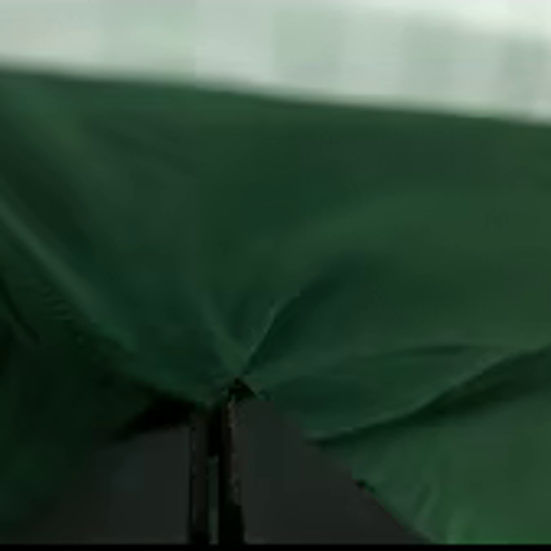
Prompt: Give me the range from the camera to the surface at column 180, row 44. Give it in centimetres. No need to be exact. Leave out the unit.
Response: 28

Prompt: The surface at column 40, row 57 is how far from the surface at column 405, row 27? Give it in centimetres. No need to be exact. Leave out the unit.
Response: 17

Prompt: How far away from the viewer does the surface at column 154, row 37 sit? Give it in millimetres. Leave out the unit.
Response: 273

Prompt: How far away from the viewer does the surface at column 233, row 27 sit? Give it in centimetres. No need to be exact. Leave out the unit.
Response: 29

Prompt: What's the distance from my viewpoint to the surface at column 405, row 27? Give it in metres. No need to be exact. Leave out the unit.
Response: 0.35

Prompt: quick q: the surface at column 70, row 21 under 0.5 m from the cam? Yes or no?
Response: yes

